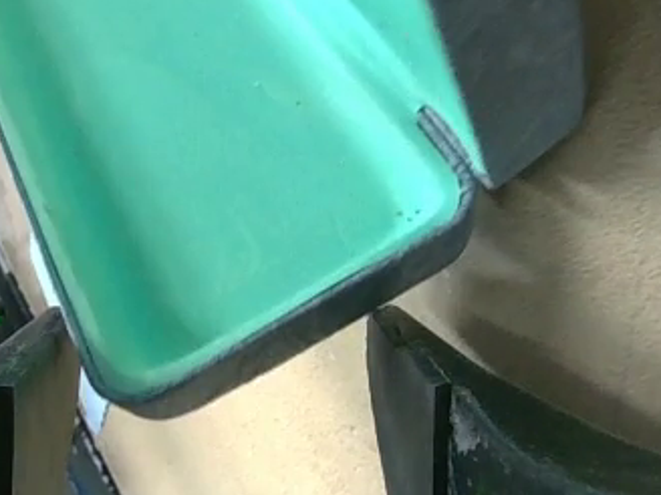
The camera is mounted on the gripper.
pixel column 113, row 373 or pixel column 246, row 467 nearer camera: pixel column 113, row 373
closest to lens, pixel column 581, row 254 or pixel column 543, row 449: pixel column 543, row 449
camera depth of pixel column 178, row 385: 12 cm
dist pixel column 543, row 449 to pixel column 363, row 341: 10 cm
pixel column 222, row 353 camera distance: 12 cm
